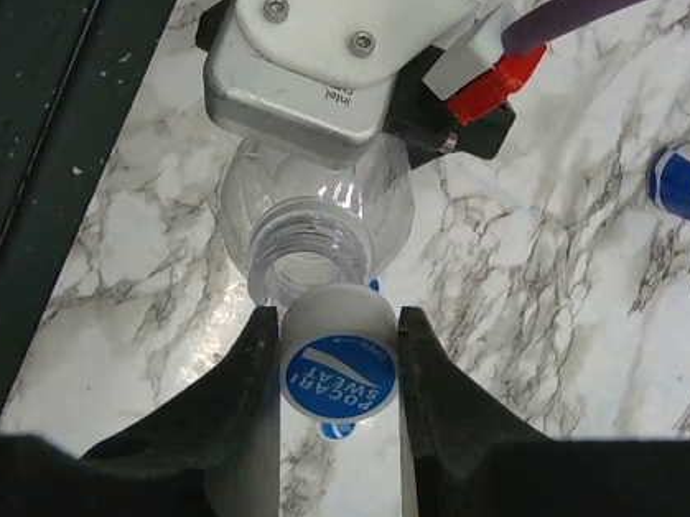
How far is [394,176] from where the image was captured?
0.19m

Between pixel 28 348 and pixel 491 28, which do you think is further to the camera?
pixel 28 348

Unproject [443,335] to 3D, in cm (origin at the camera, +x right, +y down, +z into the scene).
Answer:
(7.0, 5.3, 45.4)

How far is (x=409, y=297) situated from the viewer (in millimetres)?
440

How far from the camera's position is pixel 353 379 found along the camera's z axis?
0.14 meters

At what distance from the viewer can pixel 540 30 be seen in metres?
0.12

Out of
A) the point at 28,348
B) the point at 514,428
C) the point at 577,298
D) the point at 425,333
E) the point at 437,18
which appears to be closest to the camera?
the point at 514,428

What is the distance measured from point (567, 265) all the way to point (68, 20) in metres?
0.35

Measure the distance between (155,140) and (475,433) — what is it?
338 millimetres

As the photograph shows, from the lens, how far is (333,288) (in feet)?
0.48

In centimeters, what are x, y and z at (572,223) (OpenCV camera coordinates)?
(15.9, -2.5, 44.6)

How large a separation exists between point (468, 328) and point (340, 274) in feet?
0.99

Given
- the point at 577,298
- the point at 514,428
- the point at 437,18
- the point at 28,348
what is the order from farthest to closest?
the point at 577,298, the point at 28,348, the point at 437,18, the point at 514,428

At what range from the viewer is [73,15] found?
0.35m

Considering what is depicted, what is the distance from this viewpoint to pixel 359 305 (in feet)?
0.46

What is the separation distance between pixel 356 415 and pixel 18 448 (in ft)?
0.37

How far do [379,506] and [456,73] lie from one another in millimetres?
421

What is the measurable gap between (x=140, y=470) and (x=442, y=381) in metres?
0.05

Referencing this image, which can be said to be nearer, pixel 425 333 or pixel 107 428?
pixel 425 333

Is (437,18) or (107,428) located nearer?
(437,18)

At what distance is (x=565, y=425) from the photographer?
0.50 meters

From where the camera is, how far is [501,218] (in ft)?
1.43

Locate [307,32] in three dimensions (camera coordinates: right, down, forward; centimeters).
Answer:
(-0.8, -5.0, 14.1)
